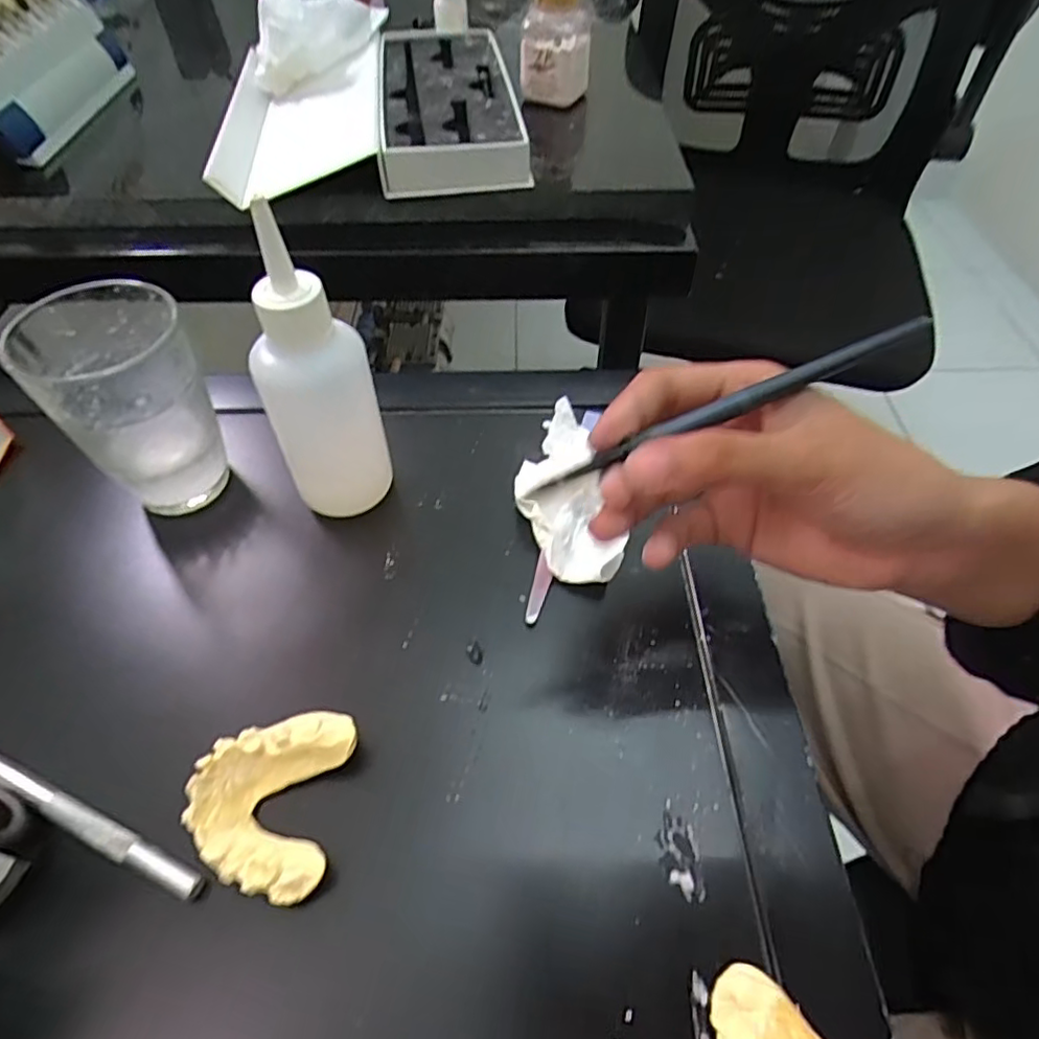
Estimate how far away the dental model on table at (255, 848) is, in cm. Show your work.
Edge pixels: (289, 717), (289, 907)
Actual size across the view ~ 6.8 cm
Size in the image = 907 - 717 = 190 px
Focal length ~ 650 px
Distance from the camera = focal length * actual size / size in the image = 650 * 6.8 / 190 = 23.3 cm
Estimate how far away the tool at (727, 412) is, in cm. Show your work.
Edge pixels: (528, 490), (931, 325)
Actual size across the view ~ 15.3 cm
Size in the image = sqrt((931 - 528)**2 + (490 - 325)**2) = 435 px
Distance from the camera = focal length * actual size / size in the image = 650 * 15.3 / 435 = 22.9 cm
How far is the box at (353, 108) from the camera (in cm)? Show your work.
Edge pixels: (203, 171), (530, 146)
Actual size across the view ~ 22.2 cm
Size in the image = sqrt((530 - 203)**2 + (171 - 146)**2) = 328 px
Distance from the camera = focal length * actual size / size in the image = 650 * 22.2 / 328 = 44.0 cm
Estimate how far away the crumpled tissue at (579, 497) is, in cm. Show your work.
Edge pixels: (545, 422), (604, 583)
Actual size across the view ~ 8.4 cm
Size in the image = sqrt((604 - 545)**2 + (583 - 422)**2) = 171 px
Distance from the camera = focal length * actual size / size in the image = 650 * 8.4 / 171 = 31.9 cm
